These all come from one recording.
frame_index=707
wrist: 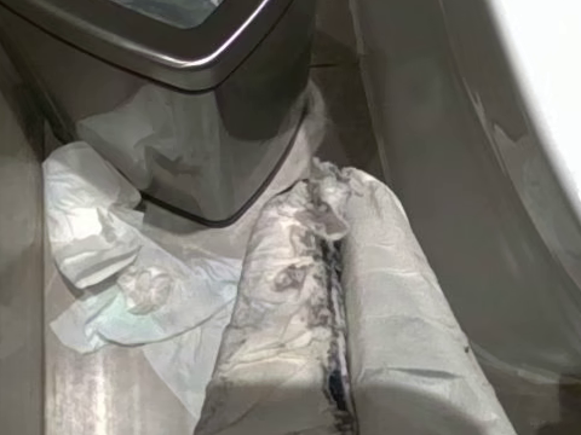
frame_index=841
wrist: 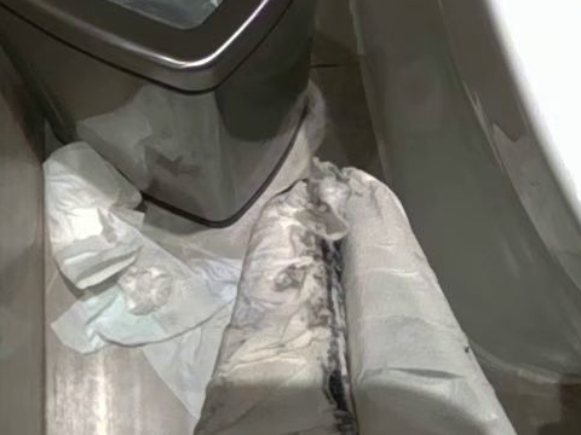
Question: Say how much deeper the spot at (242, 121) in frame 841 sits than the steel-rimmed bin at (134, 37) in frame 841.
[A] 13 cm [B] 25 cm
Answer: A

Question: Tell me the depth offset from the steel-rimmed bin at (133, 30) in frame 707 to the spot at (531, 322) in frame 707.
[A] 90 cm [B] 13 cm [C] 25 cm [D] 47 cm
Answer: C

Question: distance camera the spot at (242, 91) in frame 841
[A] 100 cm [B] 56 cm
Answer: B

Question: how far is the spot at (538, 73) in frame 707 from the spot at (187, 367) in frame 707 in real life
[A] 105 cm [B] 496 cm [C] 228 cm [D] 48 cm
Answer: D

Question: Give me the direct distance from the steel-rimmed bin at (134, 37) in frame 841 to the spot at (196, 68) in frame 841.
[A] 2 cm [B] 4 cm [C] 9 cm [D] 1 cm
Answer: B

